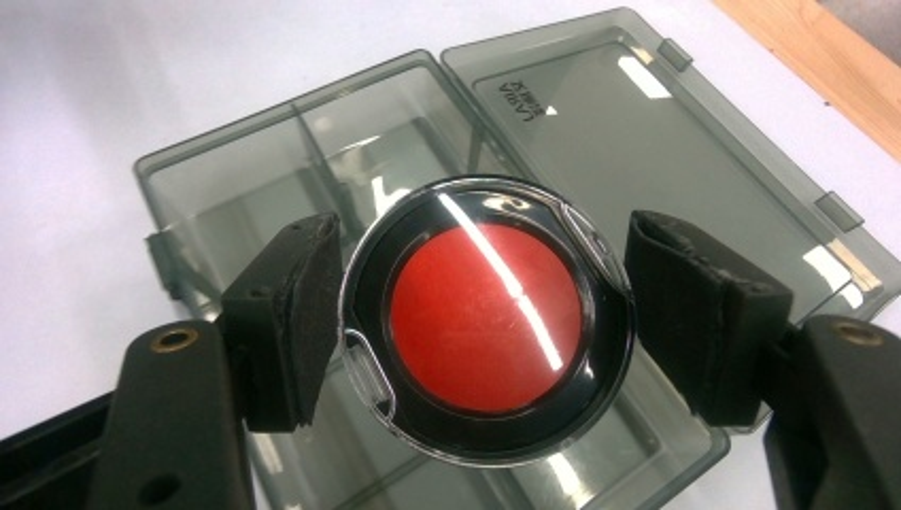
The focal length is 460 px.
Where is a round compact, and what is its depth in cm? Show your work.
Pixel: (485, 298)
Opposite edges: (343, 320), (632, 320)
Apparent span = 632 - 343 = 289 px
True span: about 5.4 cm
Depth = focal length * true span / apparent span = 460 * 5.4 / 289 = 8.6 cm
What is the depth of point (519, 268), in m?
0.087
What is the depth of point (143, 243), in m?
0.206
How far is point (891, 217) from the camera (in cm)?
23.1
